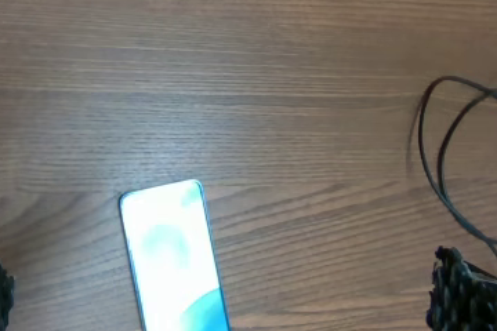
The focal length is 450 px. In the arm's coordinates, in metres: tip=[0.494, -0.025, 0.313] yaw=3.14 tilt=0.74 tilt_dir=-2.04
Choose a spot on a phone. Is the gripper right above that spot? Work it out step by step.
Phone: at (163, 211)
Where the gripper would land: (82, 222)
Offset right in the picture ≈ 0.069 m
Offset up in the picture ≈ 0.010 m
Picture right, in the arm's axes = (cos(yaw), sin(yaw)) = (cos(3.14), sin(3.14)) = (-1.000, 0.002)
Picture up, in the arm's axes = (-sin(yaw), cos(yaw)) = (-0.002, -1.000)
Move = offset right · picture right + offset up · picture up = 0.069 · (-1.000, 0.002) + 0.010 · (-0.002, -1.000) = (-0.069, -0.010) m
Goal = tip + move = (0.494, -0.025) + (-0.069, -0.010) = (0.425, -0.035) m
Distance to move = √((-0.069)² + (-0.010)²) = 0.070 m
Lined up (within 0.02 m)? 0.070 ≥ 0.02, so no
